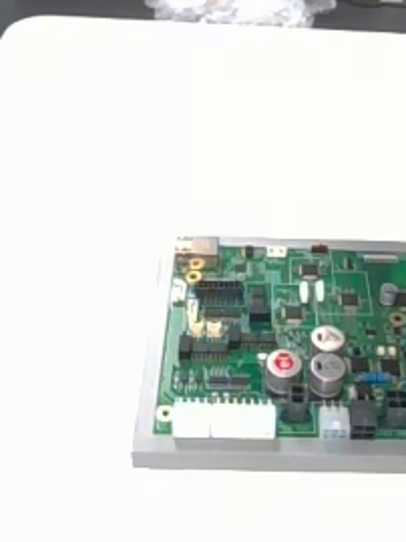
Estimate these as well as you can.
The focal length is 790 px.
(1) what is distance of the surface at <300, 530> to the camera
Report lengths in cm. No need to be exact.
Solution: 52 cm
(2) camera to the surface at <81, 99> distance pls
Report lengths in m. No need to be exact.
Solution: 0.91 m
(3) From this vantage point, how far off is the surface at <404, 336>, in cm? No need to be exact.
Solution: 46 cm
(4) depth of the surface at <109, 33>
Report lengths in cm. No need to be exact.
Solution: 104 cm
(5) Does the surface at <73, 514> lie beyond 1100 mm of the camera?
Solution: no
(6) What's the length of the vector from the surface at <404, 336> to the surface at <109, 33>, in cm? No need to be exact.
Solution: 73 cm
